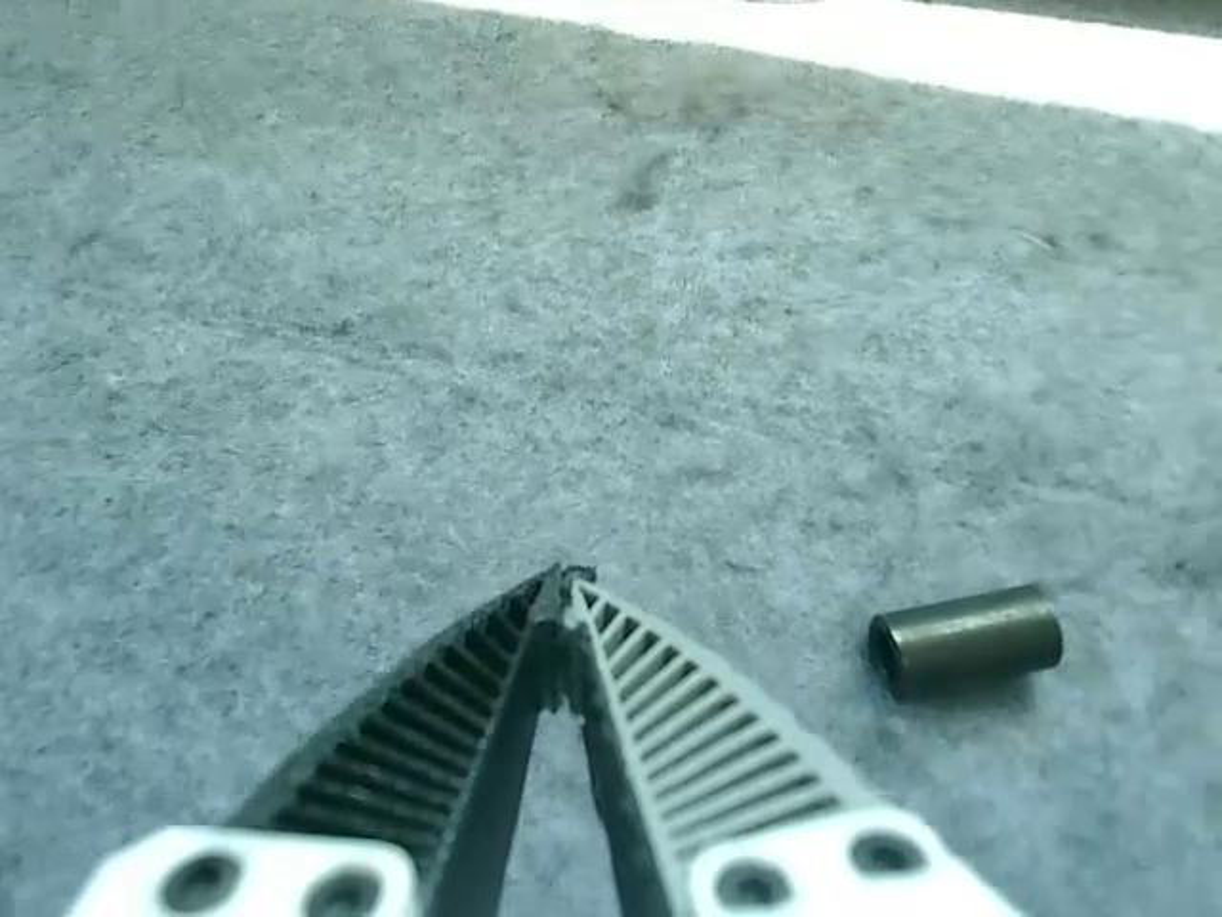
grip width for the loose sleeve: 0.6 inches
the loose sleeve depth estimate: 6.8 inches
